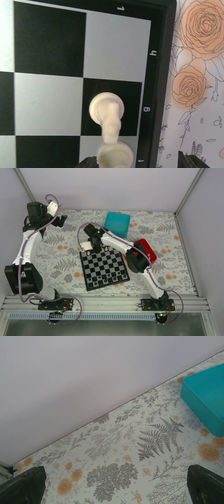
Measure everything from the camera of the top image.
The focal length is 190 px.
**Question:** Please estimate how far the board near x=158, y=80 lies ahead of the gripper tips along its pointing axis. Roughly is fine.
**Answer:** Approximately 3cm.

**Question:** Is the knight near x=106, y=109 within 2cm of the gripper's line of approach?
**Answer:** No.

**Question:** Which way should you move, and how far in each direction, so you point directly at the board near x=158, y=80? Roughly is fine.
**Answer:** Right by 1cm, up by 4cm.

